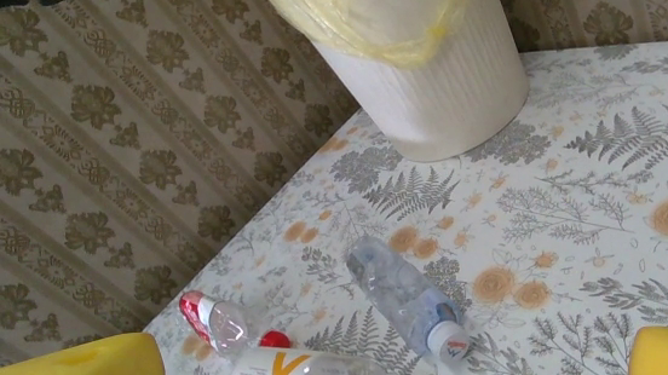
Q: Width across the bottle seen at [426, 318], please. I need it in cm. Round it.
A: 5
Q: How far back from the lens is the bottle seen at [426, 318] in cm? Round it.
A: 41
